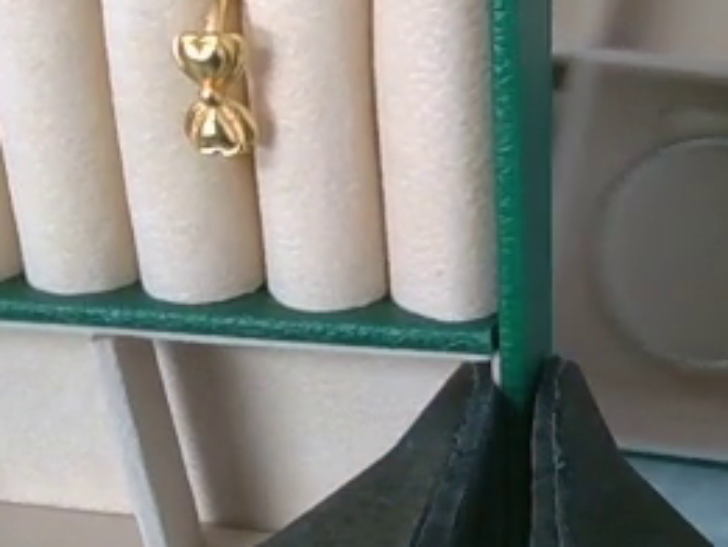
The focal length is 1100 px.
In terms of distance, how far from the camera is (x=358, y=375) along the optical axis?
0.499 ft

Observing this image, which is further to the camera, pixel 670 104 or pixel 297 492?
pixel 670 104

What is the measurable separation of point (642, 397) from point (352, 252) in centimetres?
16.4

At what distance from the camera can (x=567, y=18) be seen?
0.905ft

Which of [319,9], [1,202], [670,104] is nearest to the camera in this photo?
[319,9]

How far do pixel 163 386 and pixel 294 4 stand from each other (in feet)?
0.204

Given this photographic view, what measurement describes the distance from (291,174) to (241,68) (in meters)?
0.013

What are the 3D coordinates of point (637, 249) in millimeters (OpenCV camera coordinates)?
(70, -6, 274)

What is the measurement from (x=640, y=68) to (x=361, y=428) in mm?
152

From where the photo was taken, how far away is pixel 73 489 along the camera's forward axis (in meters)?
0.175

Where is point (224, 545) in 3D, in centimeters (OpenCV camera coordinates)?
(-2.0, 4.0, 16.8)

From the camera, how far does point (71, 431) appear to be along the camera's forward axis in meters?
0.172

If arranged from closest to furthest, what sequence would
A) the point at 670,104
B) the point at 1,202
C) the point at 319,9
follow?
the point at 319,9 → the point at 1,202 → the point at 670,104

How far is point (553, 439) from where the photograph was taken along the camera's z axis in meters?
0.110

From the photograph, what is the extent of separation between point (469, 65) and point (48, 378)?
0.278 ft

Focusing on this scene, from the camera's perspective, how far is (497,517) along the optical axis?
11.5cm

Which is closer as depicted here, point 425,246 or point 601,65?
point 425,246

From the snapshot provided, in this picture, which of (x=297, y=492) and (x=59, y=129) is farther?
(x=297, y=492)

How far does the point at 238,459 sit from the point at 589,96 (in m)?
0.152

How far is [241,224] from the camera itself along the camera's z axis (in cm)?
13.6

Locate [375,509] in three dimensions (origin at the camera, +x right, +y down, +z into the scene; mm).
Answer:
(1, 20, 94)

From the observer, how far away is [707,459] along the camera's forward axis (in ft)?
0.846

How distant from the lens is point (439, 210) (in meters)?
0.126
